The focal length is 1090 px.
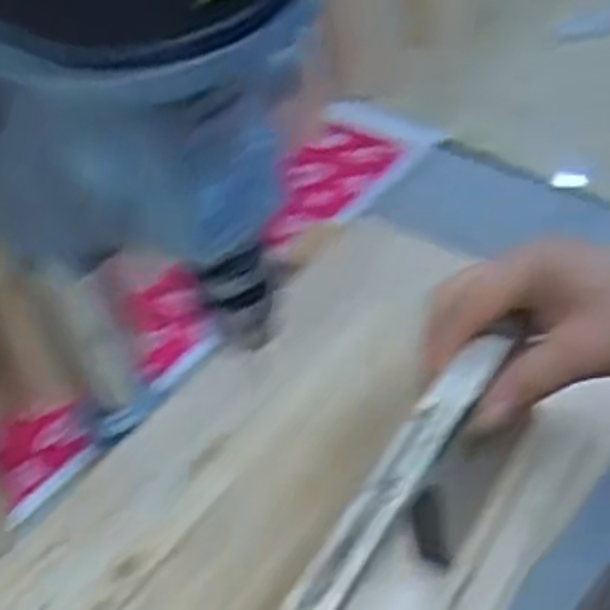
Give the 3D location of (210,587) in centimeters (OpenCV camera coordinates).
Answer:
(-4.2, 12.5, 47.9)

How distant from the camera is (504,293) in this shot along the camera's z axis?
0.437m

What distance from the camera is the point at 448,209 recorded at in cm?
71.6

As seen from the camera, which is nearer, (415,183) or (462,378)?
(462,378)

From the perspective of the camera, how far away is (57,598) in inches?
19.37

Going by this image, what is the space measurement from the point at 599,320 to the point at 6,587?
294 mm

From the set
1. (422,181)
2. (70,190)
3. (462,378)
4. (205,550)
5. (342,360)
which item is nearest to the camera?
(70,190)

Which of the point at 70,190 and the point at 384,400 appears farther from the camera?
the point at 384,400

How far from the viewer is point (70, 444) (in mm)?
586

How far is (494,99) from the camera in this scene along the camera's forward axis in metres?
0.785

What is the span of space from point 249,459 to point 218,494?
24mm

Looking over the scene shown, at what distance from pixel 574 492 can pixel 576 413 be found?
0.042 metres

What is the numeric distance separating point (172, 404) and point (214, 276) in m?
0.210

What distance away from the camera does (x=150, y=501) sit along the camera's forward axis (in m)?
0.510

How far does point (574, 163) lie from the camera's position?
2.579 feet

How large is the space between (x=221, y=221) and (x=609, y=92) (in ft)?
1.684

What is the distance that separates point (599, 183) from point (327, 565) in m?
0.492

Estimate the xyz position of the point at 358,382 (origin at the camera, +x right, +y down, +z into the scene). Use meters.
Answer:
(0.027, 0.039, 0.539)

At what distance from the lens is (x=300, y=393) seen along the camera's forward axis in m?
0.544

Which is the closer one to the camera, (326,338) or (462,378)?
(462,378)

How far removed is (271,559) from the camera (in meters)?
0.484

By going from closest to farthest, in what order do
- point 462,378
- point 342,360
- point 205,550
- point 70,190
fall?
1. point 70,190
2. point 462,378
3. point 205,550
4. point 342,360

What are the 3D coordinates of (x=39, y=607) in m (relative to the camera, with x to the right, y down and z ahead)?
(-0.119, 0.136, 0.492)
